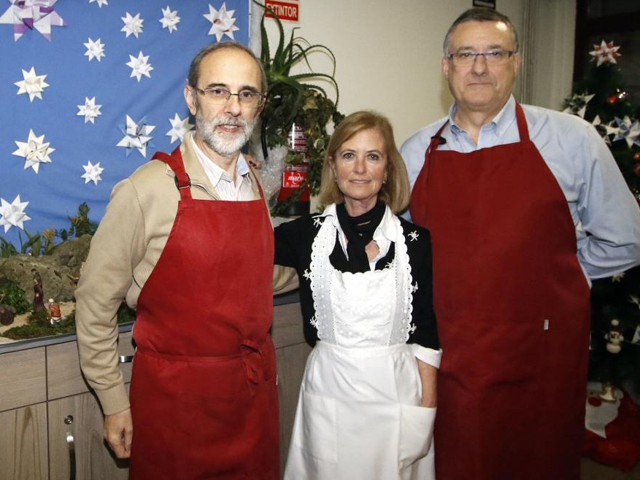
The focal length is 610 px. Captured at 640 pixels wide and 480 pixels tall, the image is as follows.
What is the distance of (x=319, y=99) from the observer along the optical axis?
8.12 feet

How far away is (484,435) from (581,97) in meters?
2.24

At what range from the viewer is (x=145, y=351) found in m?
1.54

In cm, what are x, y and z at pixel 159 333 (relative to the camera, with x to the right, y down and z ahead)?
(-41, 24, 152)

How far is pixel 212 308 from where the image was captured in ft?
4.98

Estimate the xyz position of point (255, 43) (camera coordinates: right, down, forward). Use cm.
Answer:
(-29, -86, 265)

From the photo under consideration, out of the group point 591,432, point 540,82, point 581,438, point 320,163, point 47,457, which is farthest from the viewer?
point 540,82

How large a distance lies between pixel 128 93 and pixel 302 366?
4.07 ft

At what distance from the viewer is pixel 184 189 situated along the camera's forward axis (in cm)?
151

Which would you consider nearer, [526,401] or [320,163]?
[526,401]

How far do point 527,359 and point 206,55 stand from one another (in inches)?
48.7

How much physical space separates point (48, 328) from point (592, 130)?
1672mm

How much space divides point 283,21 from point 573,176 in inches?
60.7

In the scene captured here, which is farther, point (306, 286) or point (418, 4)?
point (418, 4)

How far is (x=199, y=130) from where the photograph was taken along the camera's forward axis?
158 cm

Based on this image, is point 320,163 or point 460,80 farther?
point 320,163

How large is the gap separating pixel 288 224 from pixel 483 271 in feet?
1.89

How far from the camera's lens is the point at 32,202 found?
2.11m

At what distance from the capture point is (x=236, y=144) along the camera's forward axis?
156 cm

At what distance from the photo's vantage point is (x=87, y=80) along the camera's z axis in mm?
2204

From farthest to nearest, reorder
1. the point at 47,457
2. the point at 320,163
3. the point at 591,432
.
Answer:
the point at 591,432 > the point at 320,163 > the point at 47,457

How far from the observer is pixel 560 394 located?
1.86m

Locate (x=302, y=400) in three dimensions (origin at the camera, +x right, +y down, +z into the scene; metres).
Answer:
(-0.05, 0.47, 1.78)
